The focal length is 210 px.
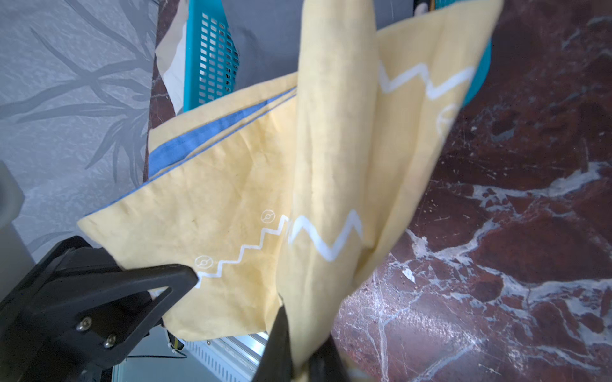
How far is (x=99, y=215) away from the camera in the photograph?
12.4 centimetres

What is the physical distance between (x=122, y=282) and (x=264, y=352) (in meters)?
0.115

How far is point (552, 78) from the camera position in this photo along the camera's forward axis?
0.194m

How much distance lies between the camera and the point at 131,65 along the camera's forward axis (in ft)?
2.124

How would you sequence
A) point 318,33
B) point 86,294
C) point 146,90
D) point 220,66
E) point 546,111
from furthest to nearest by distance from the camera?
point 146,90
point 220,66
point 546,111
point 86,294
point 318,33

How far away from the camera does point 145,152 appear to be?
0.702 m

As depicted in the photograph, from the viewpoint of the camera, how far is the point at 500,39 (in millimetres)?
213

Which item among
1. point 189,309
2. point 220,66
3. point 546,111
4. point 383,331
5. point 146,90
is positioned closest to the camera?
point 189,309

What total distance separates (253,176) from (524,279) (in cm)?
26.3

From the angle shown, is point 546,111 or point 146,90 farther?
point 146,90

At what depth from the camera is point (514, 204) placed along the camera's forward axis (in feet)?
0.675

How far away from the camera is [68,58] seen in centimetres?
54.4

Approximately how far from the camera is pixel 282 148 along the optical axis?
11.6 centimetres

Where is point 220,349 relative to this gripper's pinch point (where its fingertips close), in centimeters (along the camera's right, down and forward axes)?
(-15.8, 23.8, 32.7)

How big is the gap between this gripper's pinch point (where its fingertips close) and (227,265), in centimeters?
7.2

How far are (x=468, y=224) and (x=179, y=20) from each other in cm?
65.0

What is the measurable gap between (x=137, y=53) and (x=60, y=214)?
18.93 inches

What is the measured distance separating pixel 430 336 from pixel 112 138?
0.855m

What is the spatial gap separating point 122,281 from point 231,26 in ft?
1.216

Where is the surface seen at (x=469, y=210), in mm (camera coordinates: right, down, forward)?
(177, 18, 224)

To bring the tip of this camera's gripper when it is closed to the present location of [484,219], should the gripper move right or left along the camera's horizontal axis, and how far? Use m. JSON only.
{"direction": "right", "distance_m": 0.187}

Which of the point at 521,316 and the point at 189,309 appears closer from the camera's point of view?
the point at 189,309

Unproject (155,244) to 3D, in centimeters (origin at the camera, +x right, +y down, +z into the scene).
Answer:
(-9.1, 3.1, 13.5)

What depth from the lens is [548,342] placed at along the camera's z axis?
7.51 inches

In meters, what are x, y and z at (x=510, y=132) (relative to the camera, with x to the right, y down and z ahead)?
(0.205, -0.054, 0.209)

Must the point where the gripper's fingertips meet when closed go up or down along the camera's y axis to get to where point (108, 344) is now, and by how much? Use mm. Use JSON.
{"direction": "down", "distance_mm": 42}

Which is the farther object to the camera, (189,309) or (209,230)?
(189,309)
